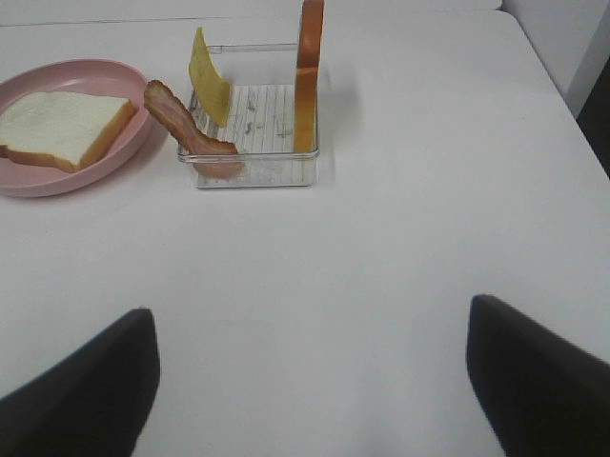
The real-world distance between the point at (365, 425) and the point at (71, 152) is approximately 0.378 meters.
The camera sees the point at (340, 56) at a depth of 0.620 meters.
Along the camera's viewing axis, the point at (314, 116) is 0.449 meters out.
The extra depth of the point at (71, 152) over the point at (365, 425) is 0.157 meters.
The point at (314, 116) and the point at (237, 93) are 0.165 meters apart.
